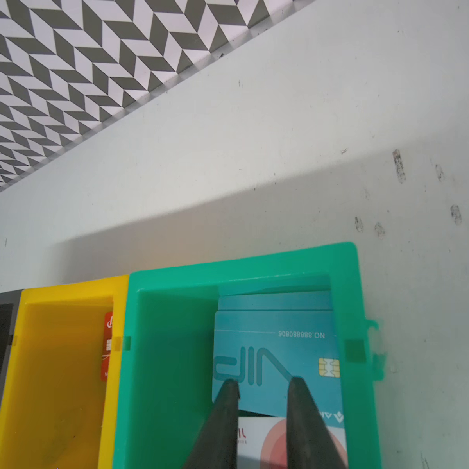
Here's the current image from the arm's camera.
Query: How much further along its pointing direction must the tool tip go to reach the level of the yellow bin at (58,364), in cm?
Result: ~7.8cm
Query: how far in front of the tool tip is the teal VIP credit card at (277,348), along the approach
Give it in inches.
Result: ~2.0in
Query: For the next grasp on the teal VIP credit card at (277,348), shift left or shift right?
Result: right
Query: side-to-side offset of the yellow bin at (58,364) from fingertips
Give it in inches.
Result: left 5.8in
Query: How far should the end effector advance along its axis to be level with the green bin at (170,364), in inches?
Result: ~1.6in
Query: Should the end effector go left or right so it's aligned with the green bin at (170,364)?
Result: left
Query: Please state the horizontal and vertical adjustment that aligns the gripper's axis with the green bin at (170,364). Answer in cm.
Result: left 4.6cm, down 3.6cm
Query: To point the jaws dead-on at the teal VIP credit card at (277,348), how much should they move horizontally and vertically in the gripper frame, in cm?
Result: right 1.5cm, down 3.4cm
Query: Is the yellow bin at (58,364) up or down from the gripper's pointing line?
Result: down
